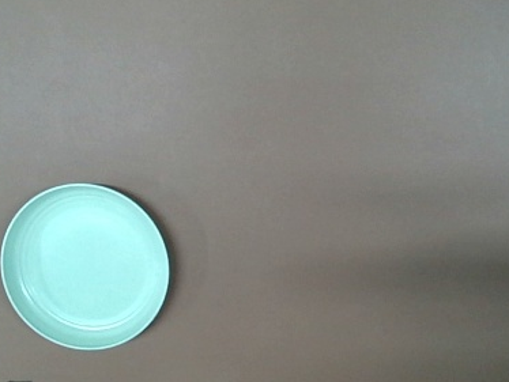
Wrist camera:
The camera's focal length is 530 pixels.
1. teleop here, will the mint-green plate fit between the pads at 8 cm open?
No.
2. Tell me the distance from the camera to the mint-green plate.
Roughly 63.1 cm.
